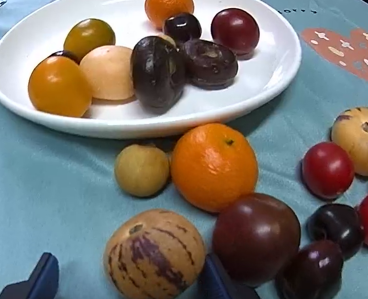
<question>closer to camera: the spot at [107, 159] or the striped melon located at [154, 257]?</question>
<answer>The striped melon located at [154, 257].</answer>
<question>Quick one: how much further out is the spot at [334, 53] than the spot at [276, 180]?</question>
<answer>10.9 cm.</answer>
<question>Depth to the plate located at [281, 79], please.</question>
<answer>17.1 cm.</answer>
